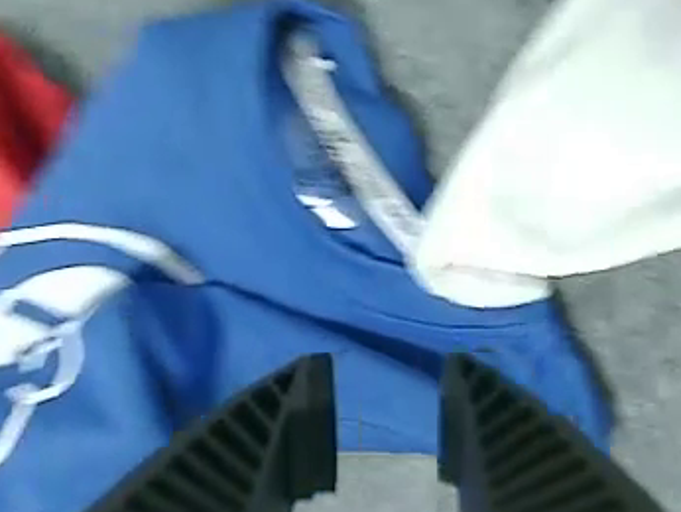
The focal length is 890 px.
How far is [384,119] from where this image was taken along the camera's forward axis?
0.279 meters

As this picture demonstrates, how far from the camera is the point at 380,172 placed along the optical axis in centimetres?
27.1

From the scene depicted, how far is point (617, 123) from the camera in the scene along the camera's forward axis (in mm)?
236

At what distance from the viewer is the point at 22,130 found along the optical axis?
12.90 inches

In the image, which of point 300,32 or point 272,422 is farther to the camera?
point 300,32

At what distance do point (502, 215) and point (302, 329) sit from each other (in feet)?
0.257

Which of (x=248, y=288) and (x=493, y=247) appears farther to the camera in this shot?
(x=248, y=288)

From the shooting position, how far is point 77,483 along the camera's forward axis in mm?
280

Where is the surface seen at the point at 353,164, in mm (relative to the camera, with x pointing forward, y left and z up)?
(273, -4, 28)

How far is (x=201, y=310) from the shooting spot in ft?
0.965

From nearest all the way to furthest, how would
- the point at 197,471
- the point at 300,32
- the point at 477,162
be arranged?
1. the point at 197,471
2. the point at 477,162
3. the point at 300,32

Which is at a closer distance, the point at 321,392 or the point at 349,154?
the point at 321,392

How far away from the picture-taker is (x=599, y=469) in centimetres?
10.1

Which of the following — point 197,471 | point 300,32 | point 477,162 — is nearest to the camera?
point 197,471

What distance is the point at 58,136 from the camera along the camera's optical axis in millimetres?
333

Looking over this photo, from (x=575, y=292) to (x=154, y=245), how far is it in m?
0.134

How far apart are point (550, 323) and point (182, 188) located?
0.399 ft

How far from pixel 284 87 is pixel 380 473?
13.1cm

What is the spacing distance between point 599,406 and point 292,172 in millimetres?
117

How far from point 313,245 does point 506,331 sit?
6.5cm

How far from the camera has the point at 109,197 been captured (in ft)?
0.942

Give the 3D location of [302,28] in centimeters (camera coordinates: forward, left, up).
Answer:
(28.4, 1.2, 7.3)

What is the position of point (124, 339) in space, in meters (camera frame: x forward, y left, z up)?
(0.276, 0.066, -0.025)
